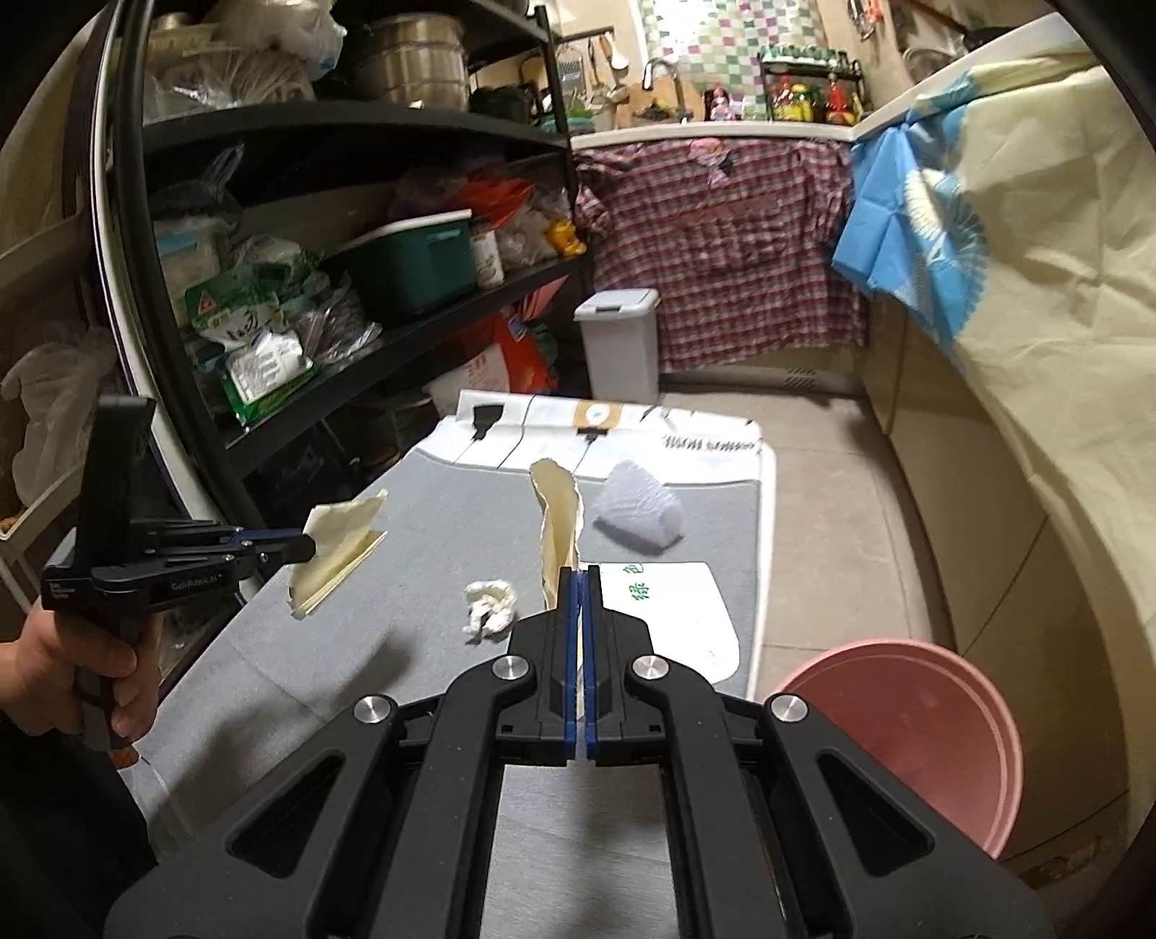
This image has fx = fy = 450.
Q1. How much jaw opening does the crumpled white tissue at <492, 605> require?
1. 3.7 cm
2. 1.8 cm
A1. 1

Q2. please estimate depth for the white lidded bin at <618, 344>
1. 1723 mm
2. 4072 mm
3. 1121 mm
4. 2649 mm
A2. 3

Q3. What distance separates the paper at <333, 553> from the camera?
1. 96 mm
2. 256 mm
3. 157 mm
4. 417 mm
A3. 2

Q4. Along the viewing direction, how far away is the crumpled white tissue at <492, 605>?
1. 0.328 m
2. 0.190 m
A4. 1

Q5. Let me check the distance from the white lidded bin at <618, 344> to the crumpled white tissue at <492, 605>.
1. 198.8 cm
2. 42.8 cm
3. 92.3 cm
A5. 3

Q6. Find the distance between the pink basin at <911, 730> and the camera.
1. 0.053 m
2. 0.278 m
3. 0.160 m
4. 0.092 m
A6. 2

